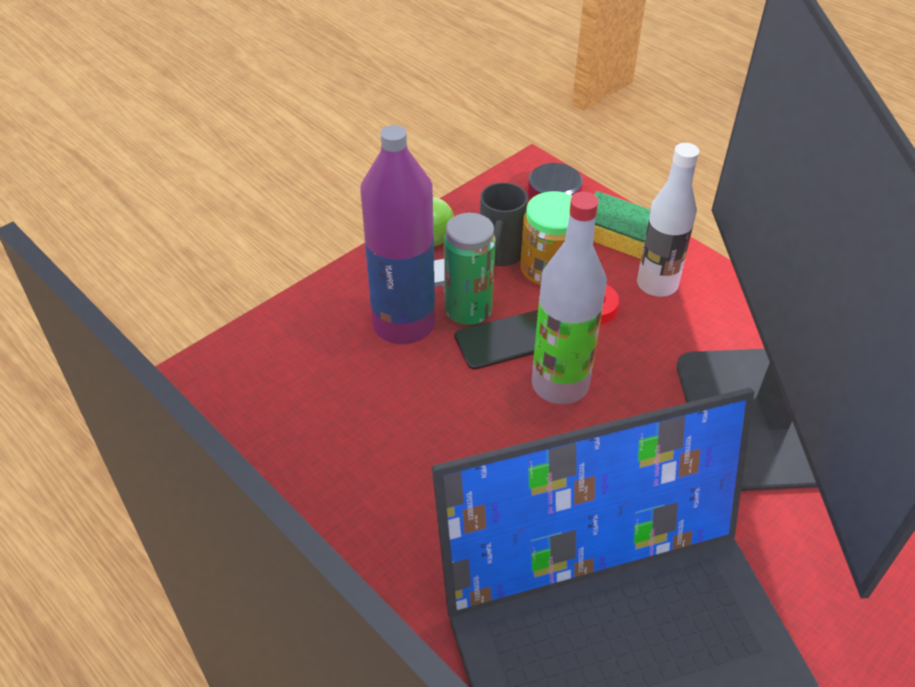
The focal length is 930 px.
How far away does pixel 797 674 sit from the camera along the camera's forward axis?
0.95m

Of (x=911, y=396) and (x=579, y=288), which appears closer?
(x=911, y=396)

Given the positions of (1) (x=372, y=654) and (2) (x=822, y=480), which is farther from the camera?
(2) (x=822, y=480)

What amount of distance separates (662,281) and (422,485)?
464mm

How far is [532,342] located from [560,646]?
43.3 cm

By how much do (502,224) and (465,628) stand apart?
580 millimetres

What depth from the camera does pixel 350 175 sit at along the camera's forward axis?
117.22 inches

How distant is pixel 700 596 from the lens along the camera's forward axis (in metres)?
1.00

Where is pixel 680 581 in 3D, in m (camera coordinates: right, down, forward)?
(0.243, 0.259, 1.015)

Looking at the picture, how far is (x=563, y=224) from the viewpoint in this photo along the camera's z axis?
4.159 feet

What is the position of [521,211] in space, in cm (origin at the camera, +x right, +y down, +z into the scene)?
(9.1, -18.6, 131.4)

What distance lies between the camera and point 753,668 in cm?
95.0

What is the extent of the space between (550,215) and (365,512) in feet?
1.58

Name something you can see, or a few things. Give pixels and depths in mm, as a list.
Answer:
- bottle [669,227]: 1242 mm
- monitor [822,285]: 969 mm

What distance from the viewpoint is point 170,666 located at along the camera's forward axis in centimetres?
187.7

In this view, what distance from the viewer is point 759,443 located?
1145 mm

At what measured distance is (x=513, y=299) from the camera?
4.360ft

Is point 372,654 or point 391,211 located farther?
point 391,211
